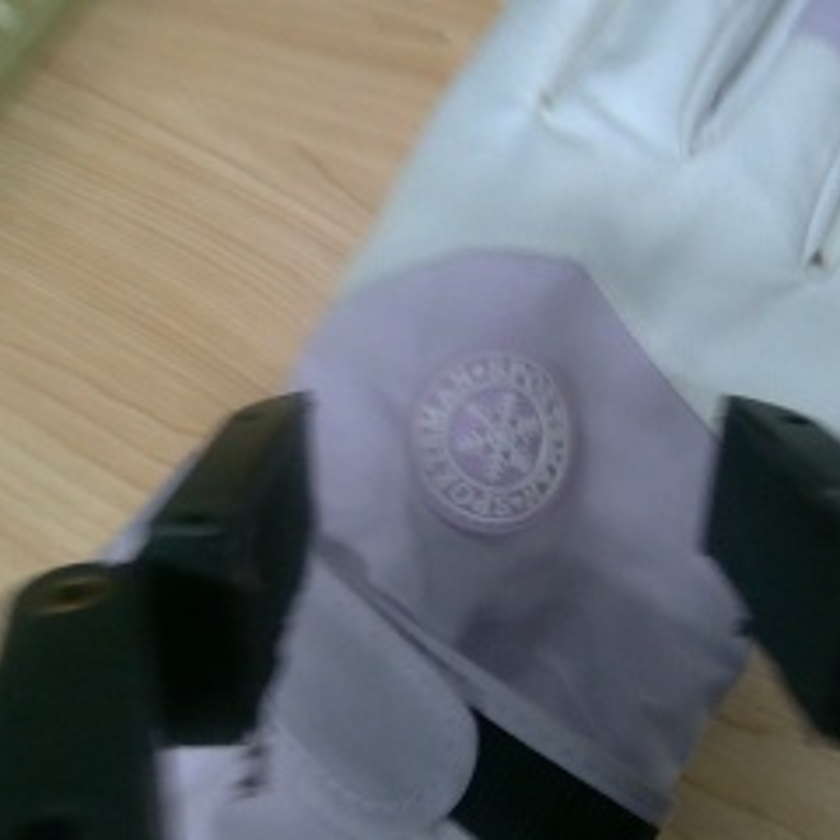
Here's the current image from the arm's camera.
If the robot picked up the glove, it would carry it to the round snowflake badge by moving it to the left in the frame.
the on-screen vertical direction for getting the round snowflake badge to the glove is up
